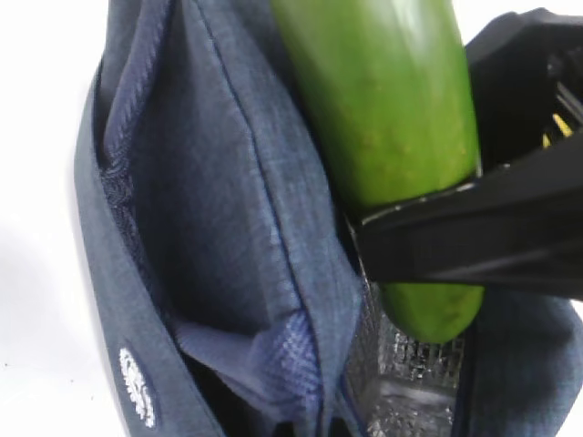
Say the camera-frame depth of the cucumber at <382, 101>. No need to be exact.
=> about 74 millimeters
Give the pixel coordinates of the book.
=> not in this picture
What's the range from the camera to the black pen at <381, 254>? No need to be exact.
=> can't see any black pen
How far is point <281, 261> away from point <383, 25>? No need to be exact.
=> about 42 millimeters
